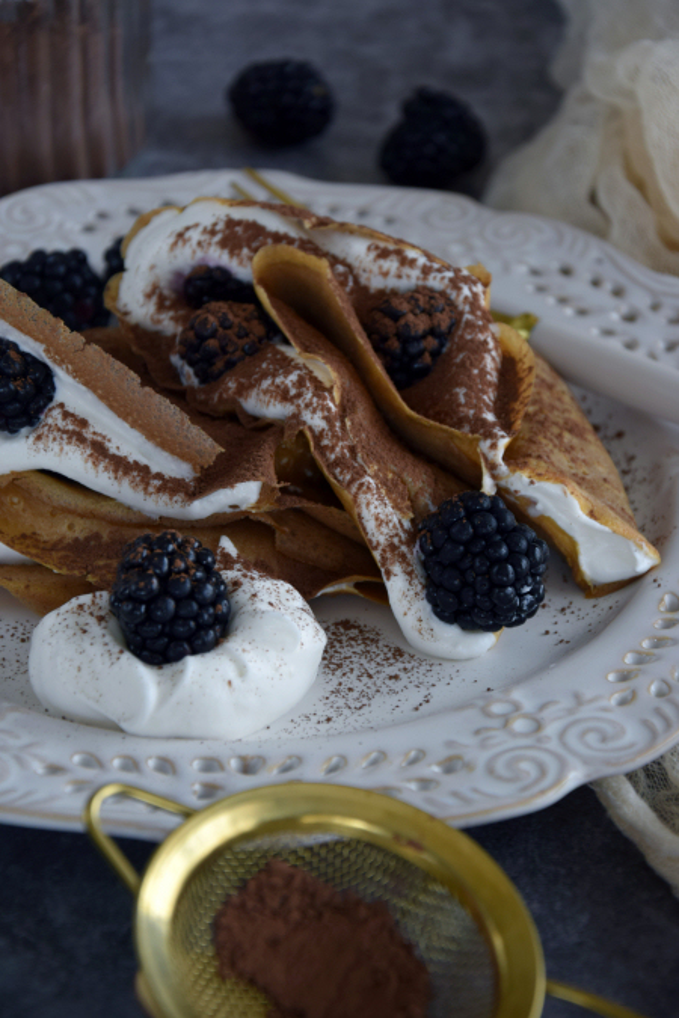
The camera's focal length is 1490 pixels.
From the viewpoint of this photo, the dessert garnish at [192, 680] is 9.9 inches away.
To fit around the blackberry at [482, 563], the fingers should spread 0.9 inches.
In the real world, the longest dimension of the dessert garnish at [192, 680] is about 2.0 inches.
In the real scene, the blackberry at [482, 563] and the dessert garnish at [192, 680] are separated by 2.2 inches, point to point.
